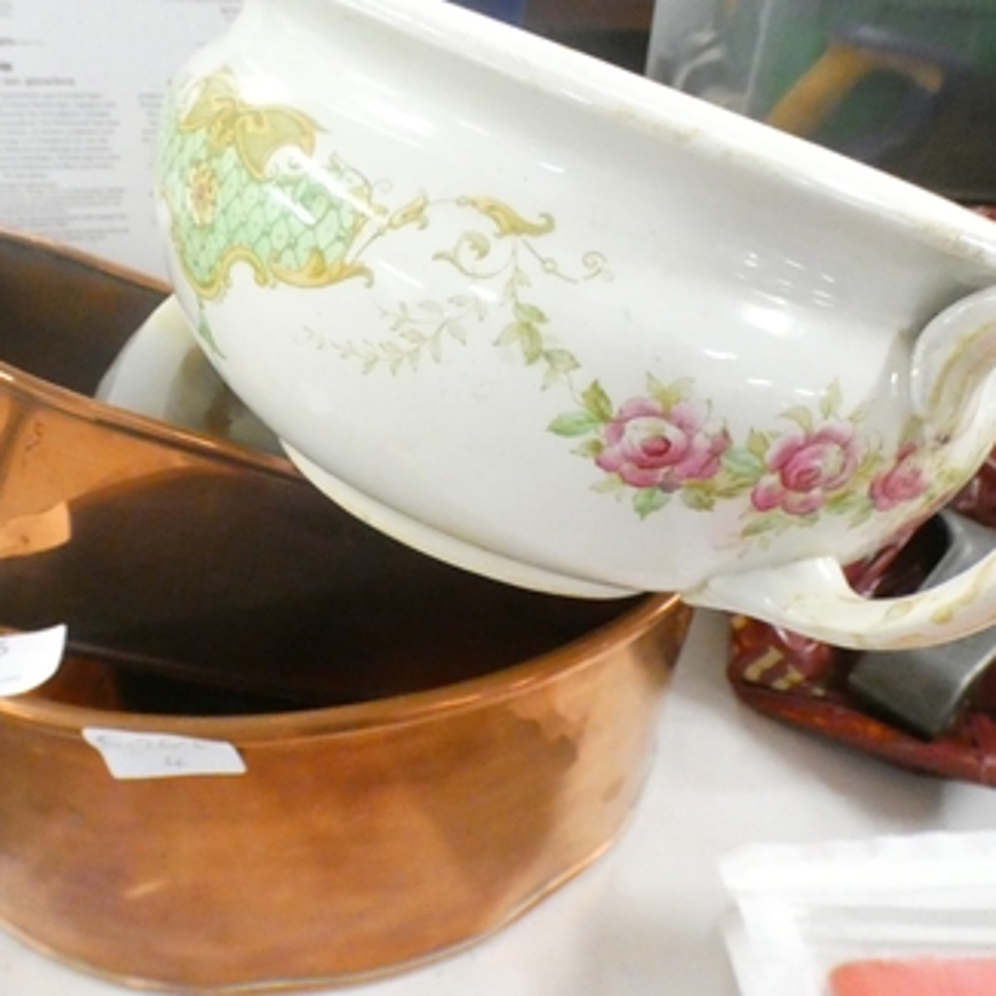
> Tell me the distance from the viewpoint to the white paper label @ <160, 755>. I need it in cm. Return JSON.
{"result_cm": 39.9}
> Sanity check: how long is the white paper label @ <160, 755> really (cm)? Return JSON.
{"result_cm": 4.7}
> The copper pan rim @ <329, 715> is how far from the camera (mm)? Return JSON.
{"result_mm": 402}
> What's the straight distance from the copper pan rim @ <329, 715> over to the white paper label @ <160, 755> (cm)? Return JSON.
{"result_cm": 5.0}
